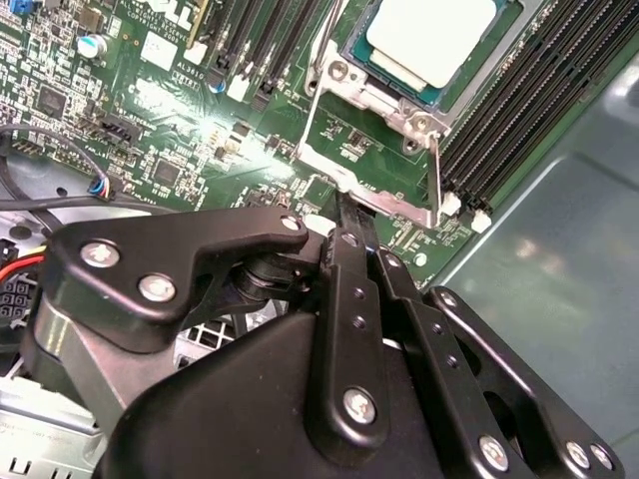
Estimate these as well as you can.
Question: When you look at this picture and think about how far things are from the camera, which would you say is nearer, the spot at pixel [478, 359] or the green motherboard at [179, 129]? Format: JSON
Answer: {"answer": "spot at pixel [478, 359]"}

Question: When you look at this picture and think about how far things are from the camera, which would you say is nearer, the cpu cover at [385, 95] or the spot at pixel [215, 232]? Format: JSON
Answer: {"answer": "spot at pixel [215, 232]"}

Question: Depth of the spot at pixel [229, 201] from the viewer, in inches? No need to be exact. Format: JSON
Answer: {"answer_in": 8}

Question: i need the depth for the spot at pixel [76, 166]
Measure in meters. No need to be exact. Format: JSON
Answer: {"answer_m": 0.20}

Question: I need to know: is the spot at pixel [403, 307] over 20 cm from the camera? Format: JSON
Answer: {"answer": false}

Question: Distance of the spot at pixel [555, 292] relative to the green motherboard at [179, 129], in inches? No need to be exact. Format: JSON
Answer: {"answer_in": 7}

